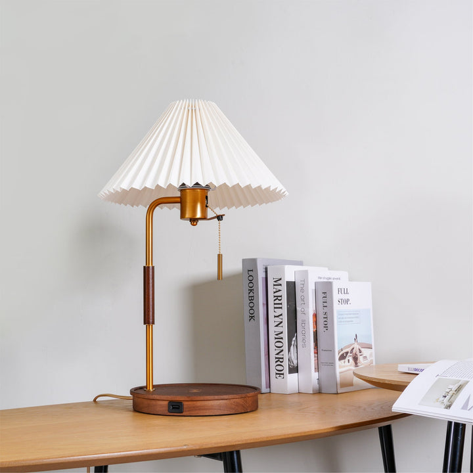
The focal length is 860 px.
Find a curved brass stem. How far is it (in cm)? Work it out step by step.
Position in the image: (152, 289)
Opposite edges: (147, 389), (156, 200)
Span in pixels = √((156 − 147)² + (389 − 200)²) = 189 px
True span ≈ 30.4 cm
Distance from the camera = focal length × true span / span in pixels = 860 × 30.4 / 189 = 138.3 cm
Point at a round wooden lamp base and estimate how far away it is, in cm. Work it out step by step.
Position in the image: (196, 399)
Opposite edges: (133, 400), (257, 399)
Span in pixels = √((257 − 133)² + (400 − 399)²) = 124 px
True span ≈ 18.8 cm
Distance from the camera = focal length × true span / span in pixels = 860 × 18.8 / 124 = 130.4 cm
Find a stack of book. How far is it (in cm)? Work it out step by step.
Position in the image: (304, 328)
Opposite edges: (245, 259), (358, 388)
Span in pixels = √((358 − 245)² + (388 − 259)²) = 171 px
True span ≈ 30.7 cm
Distance from the camera = focal length × true span / span in pixels = 860 × 30.7 / 171 = 154.4 cm
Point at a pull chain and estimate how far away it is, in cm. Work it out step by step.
Position in the image: (219, 253)
Opposite edges: (211, 207), (221, 280)
Span in pixels = √((221 − 211)² + (280 − 207)²) = 74 px
True span ≈ 12.2 cm
Distance from the camera = focal length × true span / span in pixels = 860 × 12.2 / 74 = 141.8 cm
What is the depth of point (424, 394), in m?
1.221
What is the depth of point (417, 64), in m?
1.757
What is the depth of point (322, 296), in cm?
153.9
